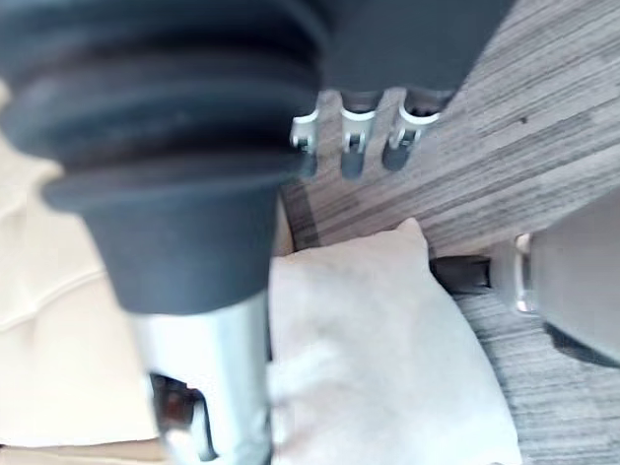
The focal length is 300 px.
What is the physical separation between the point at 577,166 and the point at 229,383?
56.8 centimetres

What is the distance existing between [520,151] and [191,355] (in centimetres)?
56.7

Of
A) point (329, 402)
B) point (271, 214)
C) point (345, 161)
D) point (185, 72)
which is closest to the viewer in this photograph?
point (185, 72)

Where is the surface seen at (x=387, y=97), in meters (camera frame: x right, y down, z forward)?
(0.152, -0.266, 0.595)

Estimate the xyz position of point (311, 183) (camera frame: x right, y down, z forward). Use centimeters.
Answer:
(0.4, -10.8, 65.4)

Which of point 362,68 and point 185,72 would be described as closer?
point 185,72

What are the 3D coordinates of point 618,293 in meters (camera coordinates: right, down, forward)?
(0.168, 0.033, 0.161)

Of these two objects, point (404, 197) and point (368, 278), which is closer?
point (368, 278)

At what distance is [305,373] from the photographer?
0.289m

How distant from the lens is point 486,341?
0.460 metres

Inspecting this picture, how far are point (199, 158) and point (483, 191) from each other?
538 millimetres

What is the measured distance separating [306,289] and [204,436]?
248 mm

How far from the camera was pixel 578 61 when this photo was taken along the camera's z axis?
459 mm

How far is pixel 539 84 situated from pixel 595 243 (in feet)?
1.411

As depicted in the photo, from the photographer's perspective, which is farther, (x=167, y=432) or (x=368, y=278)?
(x=368, y=278)

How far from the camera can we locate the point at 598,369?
15.71 inches

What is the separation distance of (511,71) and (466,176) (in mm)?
183

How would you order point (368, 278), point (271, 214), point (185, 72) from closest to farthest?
point (185, 72) → point (271, 214) → point (368, 278)

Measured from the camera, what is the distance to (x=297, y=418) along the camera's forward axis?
277 mm

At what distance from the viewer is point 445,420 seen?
1.094ft

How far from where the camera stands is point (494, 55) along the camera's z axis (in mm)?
516

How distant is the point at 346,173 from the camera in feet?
0.667

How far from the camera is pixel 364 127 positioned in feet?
0.517
